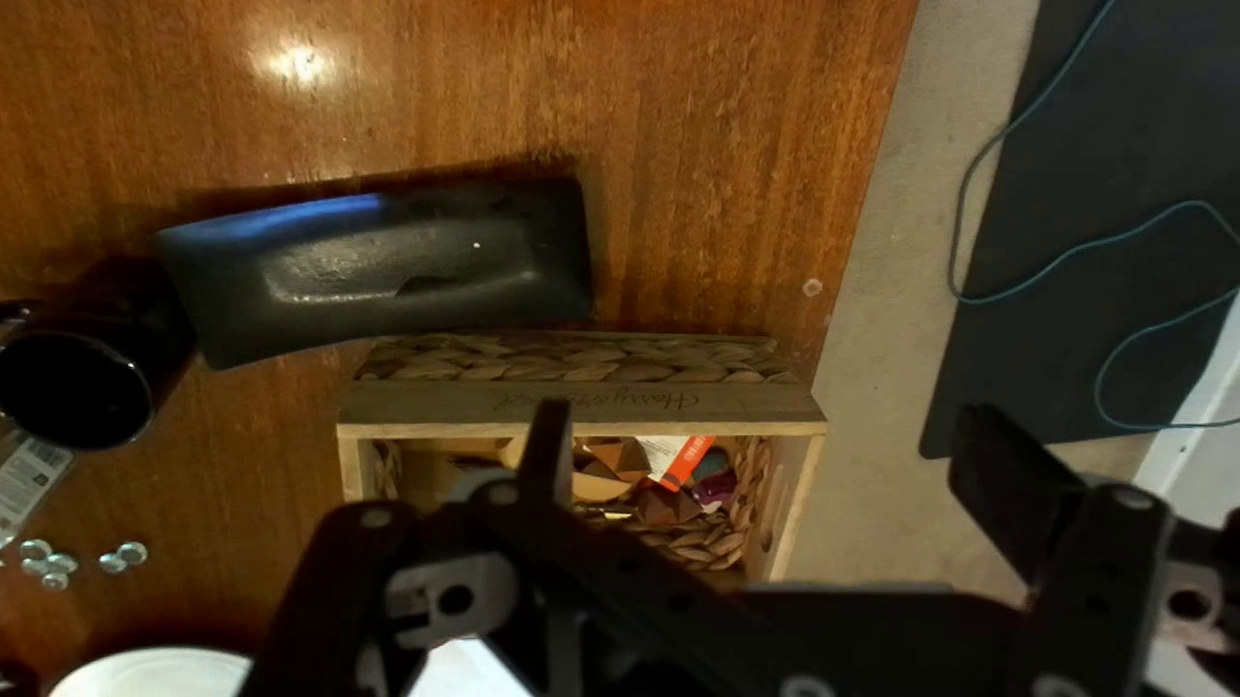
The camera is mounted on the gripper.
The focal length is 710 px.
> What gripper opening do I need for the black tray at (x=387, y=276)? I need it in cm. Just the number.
9.6
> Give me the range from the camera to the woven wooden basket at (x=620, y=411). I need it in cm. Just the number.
43.7
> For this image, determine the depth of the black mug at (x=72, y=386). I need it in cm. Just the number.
42.0
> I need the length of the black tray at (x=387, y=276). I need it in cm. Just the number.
25.3
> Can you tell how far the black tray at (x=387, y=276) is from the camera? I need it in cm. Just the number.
46.8
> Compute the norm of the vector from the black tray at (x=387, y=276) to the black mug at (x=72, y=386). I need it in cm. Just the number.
19.0
